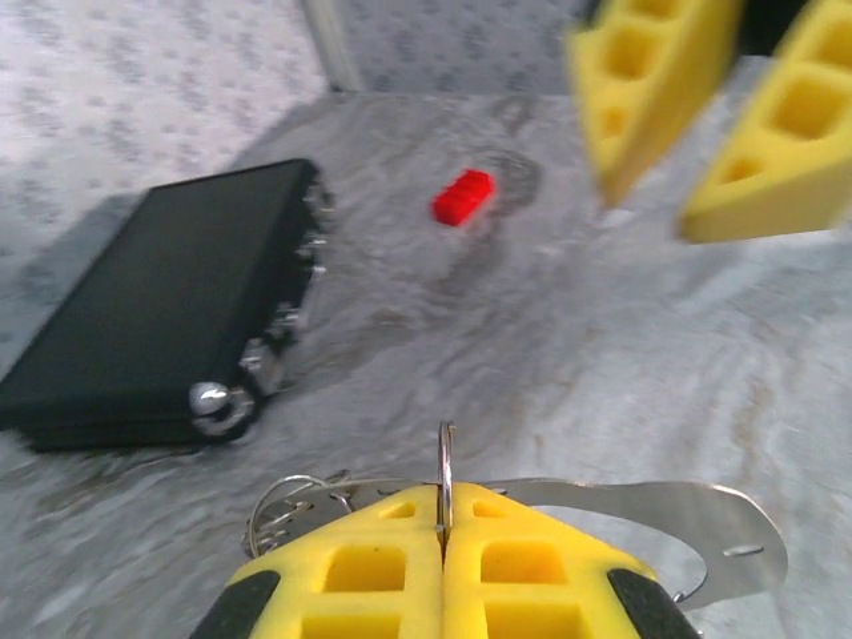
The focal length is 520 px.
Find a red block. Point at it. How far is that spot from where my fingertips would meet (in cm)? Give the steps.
Where the fingertips would meet: pixel (439, 516), depth ≈ 9.3 cm
Red block: pixel (462, 199), depth ≈ 50.2 cm
Ahead = object depth - fingertip depth = 50.2 - 9.3 = 40.9 cm
Right of the fingertips ≈ 2.8 cm
Down from the fingertips ≈ -15.1 cm
Total distance = sqrt(ahead^2 + right^2 + down^2) = sqrt(40.9^2 + 2.8^2 + (-15.1)^2) = 43.7 cm
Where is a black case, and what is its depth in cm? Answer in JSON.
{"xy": [167, 342], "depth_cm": 37.6}
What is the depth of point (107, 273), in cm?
46.4
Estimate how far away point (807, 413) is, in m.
0.310
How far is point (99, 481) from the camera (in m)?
0.393
